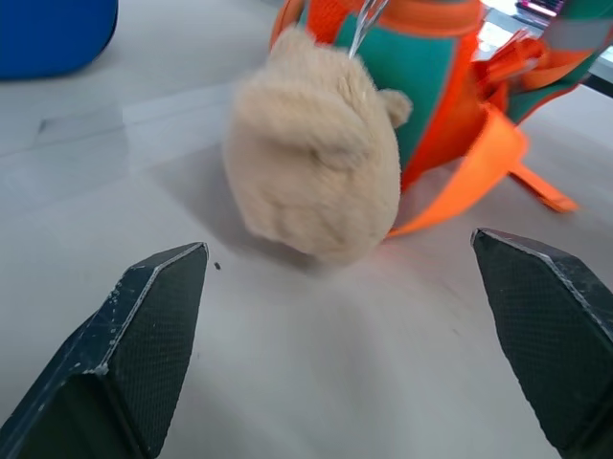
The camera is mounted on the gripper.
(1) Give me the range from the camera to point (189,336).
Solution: The depth is 0.088 metres.
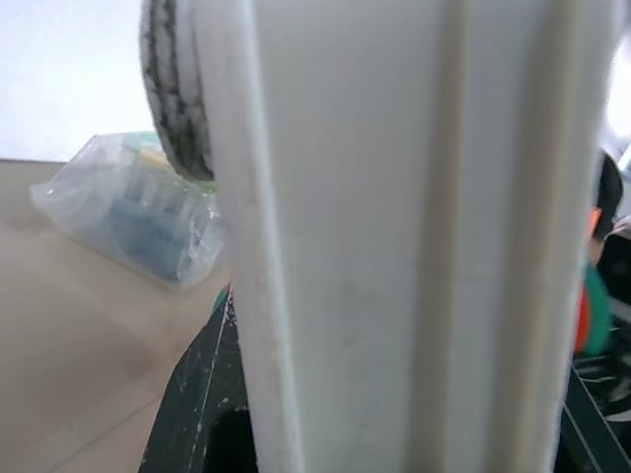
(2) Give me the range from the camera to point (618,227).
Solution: The depth is 0.235 metres.
